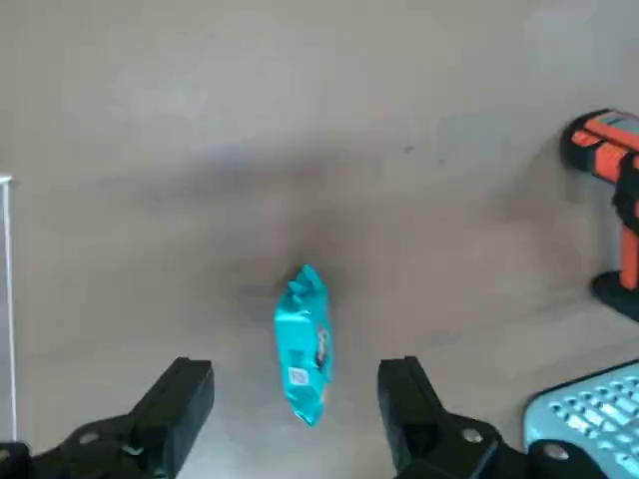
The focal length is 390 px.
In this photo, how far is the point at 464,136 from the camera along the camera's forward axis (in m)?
0.34

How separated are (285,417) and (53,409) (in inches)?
7.98

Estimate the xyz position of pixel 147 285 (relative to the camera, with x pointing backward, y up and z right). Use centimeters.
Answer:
(-31.8, -3.5, -14.5)

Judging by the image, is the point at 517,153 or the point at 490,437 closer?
the point at 490,437

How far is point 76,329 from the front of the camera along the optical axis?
31.6cm

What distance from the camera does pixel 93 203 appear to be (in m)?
0.29

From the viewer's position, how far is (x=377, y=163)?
329 mm

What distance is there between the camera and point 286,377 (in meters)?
0.32

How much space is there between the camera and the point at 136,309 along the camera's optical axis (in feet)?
1.05

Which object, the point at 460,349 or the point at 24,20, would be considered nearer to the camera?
the point at 24,20

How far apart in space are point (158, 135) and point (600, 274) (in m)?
0.45

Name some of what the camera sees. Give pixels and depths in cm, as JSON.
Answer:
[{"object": "potato chips", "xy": [305, 344], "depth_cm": 30.6}]

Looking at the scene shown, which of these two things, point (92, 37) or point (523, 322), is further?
point (523, 322)

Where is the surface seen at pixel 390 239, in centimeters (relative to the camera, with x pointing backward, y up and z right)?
(-35.0, 0.3, 6.2)

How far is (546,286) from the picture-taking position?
39.7 cm

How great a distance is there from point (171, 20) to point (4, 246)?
210 mm

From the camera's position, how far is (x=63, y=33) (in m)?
0.26

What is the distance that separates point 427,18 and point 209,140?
0.20 metres
